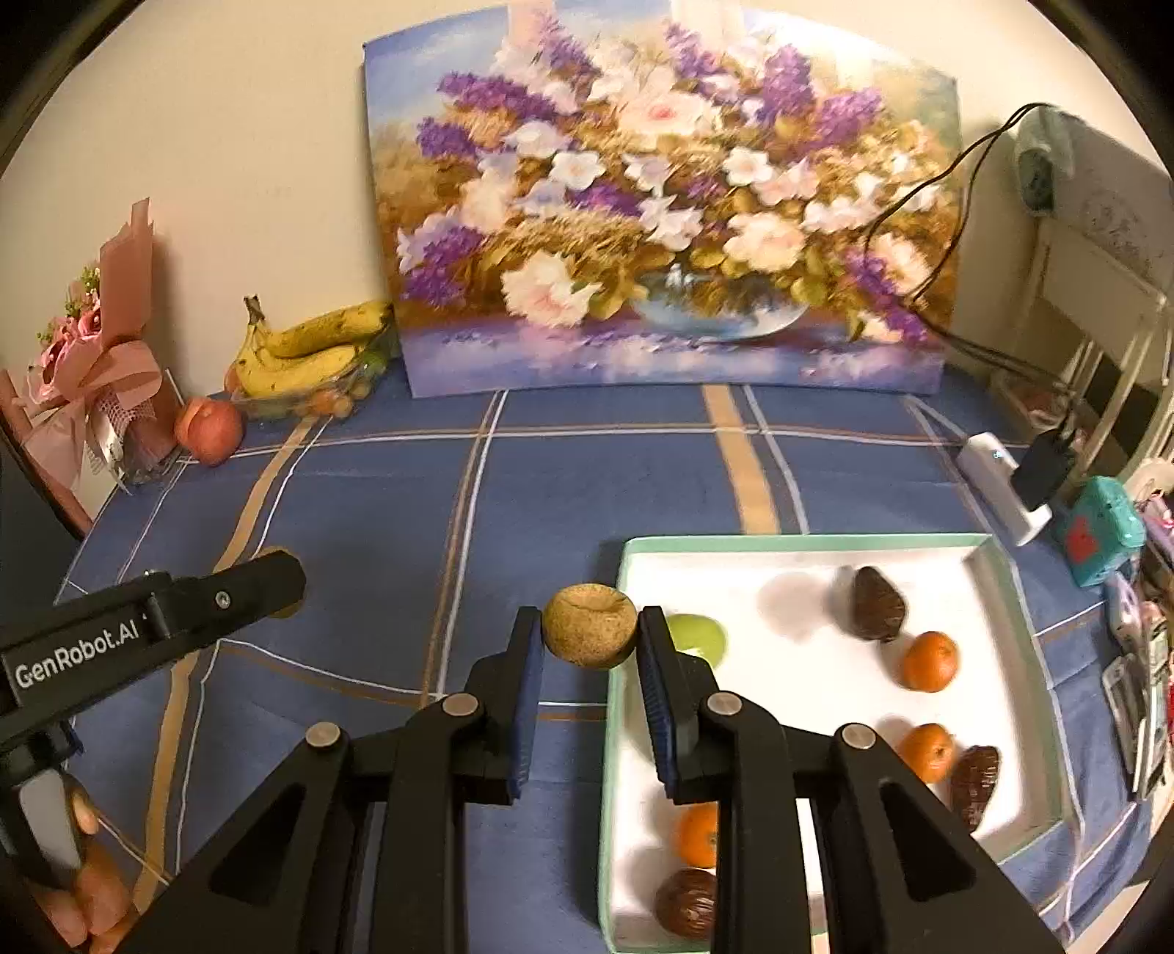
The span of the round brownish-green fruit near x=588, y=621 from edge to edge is 2.4 cm.
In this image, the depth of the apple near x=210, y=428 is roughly 37.4 cm.
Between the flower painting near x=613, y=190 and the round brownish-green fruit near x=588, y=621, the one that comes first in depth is the round brownish-green fruit.
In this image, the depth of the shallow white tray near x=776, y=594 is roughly 26.4 cm.
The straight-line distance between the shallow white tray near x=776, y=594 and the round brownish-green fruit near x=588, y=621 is 19.6 cm.
